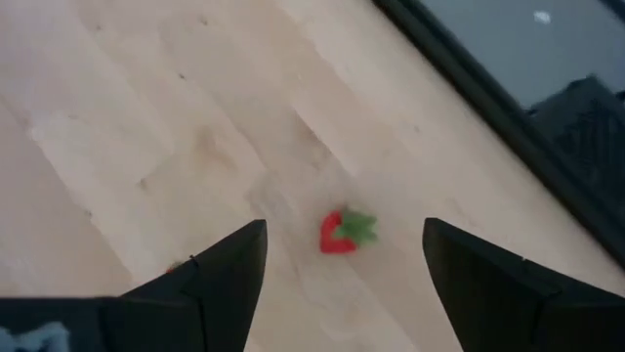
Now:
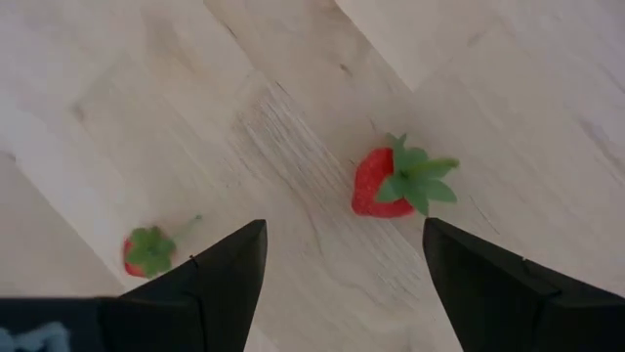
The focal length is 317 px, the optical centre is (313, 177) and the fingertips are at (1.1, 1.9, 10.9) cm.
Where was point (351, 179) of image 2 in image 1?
[318, 231]
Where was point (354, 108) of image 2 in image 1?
[320, 187]
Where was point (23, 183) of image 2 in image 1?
[92, 231]
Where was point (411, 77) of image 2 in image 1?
[352, 170]
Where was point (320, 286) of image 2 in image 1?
[298, 307]
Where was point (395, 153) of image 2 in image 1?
[342, 213]
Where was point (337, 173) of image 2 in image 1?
[309, 227]
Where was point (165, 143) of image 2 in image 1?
[200, 207]
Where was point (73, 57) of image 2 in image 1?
[143, 151]
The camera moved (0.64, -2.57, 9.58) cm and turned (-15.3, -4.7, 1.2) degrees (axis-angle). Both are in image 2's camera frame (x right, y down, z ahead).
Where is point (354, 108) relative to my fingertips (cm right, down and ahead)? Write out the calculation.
Same point in image 1: (320, 187)
Lens distortion: small
Without the rotation = (320, 187) rotated by (15.3, 4.7, -1.2) degrees = (346, 100)
Shift in x = 346 - 354 = -8 px, too small to triangulate
Depth ≈ 15.4 cm
Right of the camera = (x - centre x) · depth / focal length = (354 - 313) · 15.4 / 317 = 2.0 cm
Down from the camera = (y - centre y) · depth / focal length = (108 - 177) · 15.4 / 317 = -3.4 cm
From the fingertips = (right, down, depth) - fingertips = (2.0, -3.4, 15.4) - (1.1, 1.9, 10.9) = (0.9, -5.3, 4.5) cm
Between the fingers? no
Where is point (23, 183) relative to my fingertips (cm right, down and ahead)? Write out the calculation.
Same point in image 1: (92, 231)
Lens distortion: small
Without the rotation = (92, 231) rotated by (15.3, 4.7, -1.2) degrees = (131, 149)
Shift in x = 131 - 23 = 108 px
Pixels from centre = 131 - 313 = -182 px
Depth = (focal length · move right - pixels from centre · move ahead) / shift = (317 · 0.64 - (-182) · 9.58) / 108 = (202.88 - (-1743.56)) / 108 = 1946.44 / 108 = 18.0 cm
Right of the camera ≈ -16.7 cm
Down from the camera ≈ 0.4 cm
From the fingertips = (right, down, depth) - fingertips = (-16.7, 0.4, 18.0) - (1.1, 1.9, 10.9) = (-17.8, -1.5, 7.1) cm
Between the fingers? no
